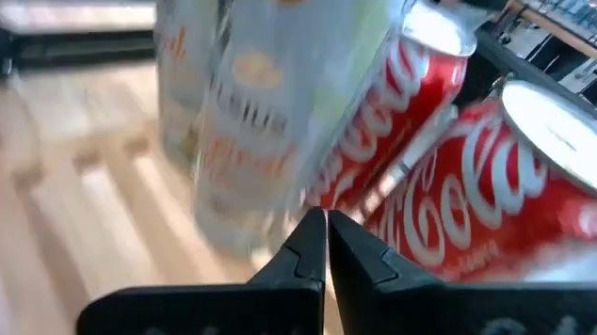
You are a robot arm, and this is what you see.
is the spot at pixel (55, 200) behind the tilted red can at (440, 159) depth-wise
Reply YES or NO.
YES
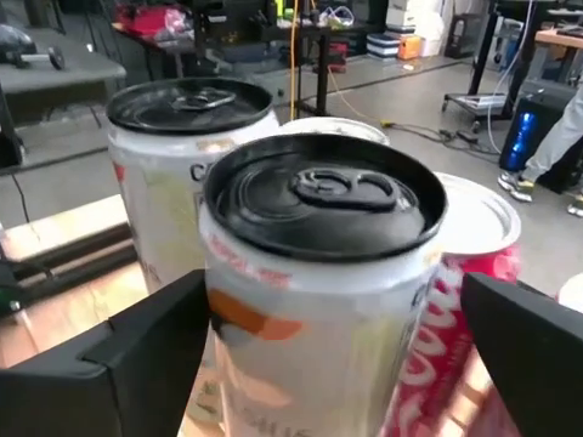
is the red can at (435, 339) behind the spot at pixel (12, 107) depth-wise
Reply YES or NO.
NO
